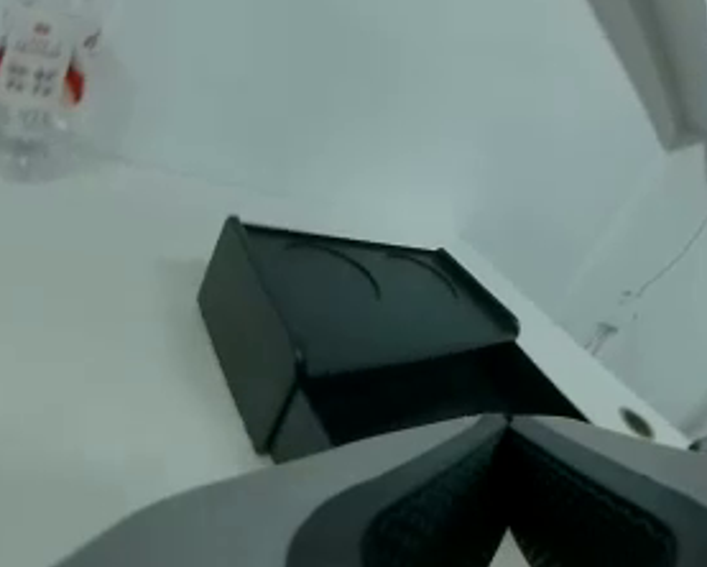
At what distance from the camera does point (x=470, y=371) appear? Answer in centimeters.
Approximately 37.0 centimeters
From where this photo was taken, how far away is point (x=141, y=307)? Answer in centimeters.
Approximately 28.3 centimeters
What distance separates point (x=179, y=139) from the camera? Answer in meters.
Approximately 0.435 meters
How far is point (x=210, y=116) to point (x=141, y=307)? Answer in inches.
Approximately 9.9 inches
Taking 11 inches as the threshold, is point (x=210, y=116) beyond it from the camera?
Yes
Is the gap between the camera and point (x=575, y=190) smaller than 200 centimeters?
Yes
